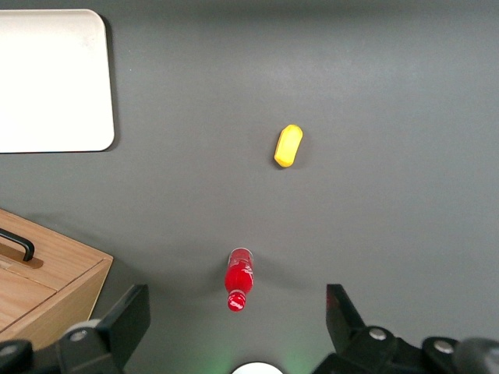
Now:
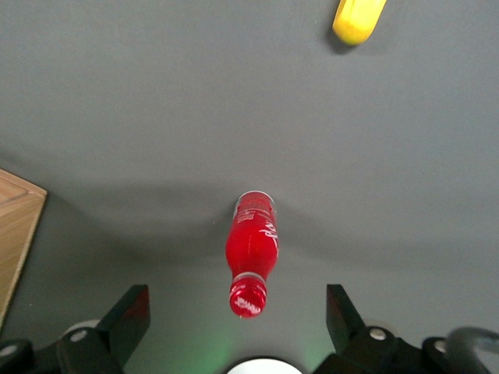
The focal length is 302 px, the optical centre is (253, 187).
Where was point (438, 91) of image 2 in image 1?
[337, 184]
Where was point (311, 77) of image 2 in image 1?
[265, 182]
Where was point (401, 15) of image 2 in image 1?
[309, 148]
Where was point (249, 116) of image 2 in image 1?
[233, 205]
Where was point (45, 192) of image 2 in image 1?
[112, 257]
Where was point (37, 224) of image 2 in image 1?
[105, 277]
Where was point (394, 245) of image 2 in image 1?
[328, 275]
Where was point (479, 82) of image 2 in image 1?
[358, 178]
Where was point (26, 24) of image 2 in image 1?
[109, 165]
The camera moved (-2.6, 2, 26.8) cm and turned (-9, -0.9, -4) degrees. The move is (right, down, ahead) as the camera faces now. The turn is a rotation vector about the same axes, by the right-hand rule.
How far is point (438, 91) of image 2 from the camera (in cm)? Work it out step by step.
Match in image 1: (337, 184)
Lens distortion: small
Corrected for the turn = (337, 184) rotated by (9, 0.9, 4) degrees = (345, 142)
Parallax in x = 345 - 438 = -93 px
Pixels from centre = 345 - 253 = 92 px
Depth = (focal length * move right - pixels from centre * move ahead) / parallax = (302 * (-2.6) - 92 * 26.8) / (-93) = (-785.2 - 2465.6) / (-93) = -3250.8 / (-93) = 35.0 cm
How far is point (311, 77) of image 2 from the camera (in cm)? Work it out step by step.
Match in image 1: (265, 182)
Lens distortion: small
Corrected for the turn = (265, 182) rotated by (9, 0.9, 4) degrees = (272, 135)
Parallax in y = 135 - 77 = 58 px
Pixels from centre = 135 - 187 = -52 px
Depth = (focal length * move down - pixels from centre * move ahead) / parallax = (302 * 2 - (-52) * 26.8) / 58 = (604 - (-1393.6)) / 58 = 1997.6 / 58 = 34.4 cm
